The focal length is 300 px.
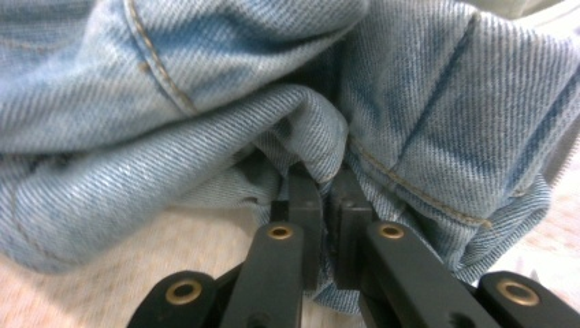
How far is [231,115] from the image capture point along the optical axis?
0.254 feet

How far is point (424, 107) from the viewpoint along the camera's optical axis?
0.241ft

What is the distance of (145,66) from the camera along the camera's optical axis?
0.07 metres

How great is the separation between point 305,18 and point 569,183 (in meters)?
0.18

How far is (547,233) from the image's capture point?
0.467 ft

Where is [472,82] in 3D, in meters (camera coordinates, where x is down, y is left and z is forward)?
(-0.018, -0.041, 0.066)

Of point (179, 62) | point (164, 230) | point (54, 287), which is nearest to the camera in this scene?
point (179, 62)

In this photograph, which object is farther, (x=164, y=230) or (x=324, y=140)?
(x=164, y=230)

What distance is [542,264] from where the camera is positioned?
13.5 cm

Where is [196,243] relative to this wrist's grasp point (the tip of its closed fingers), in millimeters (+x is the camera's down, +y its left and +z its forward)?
(26, 46, 6)

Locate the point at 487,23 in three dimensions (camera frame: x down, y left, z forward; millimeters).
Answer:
(-29, -41, 61)

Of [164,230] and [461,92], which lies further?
[164,230]

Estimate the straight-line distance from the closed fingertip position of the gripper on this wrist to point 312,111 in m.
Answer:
0.04

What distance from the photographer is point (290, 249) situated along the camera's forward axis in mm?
63

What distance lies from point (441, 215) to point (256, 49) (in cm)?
6.3

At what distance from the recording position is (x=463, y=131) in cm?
7.1

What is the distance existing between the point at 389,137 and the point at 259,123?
35 mm

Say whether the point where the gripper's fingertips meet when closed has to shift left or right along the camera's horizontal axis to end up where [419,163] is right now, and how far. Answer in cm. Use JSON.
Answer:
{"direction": "right", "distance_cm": 2.5}

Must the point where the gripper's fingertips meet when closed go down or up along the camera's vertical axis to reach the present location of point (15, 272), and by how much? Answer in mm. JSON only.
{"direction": "down", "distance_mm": 31}

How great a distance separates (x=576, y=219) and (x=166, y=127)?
7.60 inches

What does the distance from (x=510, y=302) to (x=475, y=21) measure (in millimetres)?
55

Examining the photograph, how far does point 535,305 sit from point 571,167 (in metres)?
0.16

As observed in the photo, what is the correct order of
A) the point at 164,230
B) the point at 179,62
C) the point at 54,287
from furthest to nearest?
the point at 164,230
the point at 54,287
the point at 179,62

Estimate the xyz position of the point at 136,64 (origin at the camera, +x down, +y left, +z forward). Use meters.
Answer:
(-0.022, 0.034, 0.065)

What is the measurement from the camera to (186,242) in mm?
119

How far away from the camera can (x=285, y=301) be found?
0.164ft
